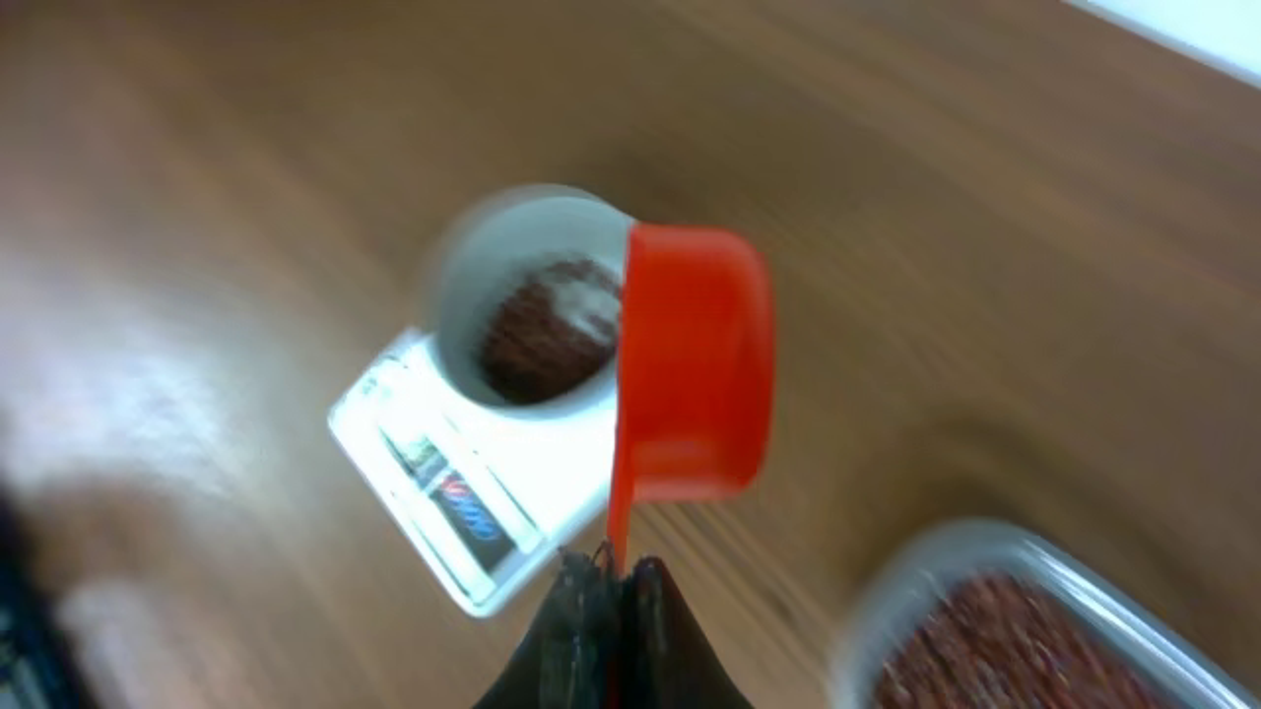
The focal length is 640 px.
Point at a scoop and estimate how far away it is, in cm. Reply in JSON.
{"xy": [698, 318], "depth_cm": 10.4}
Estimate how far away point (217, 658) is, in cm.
37.8
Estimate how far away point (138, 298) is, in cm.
48.0
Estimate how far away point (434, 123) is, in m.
0.48
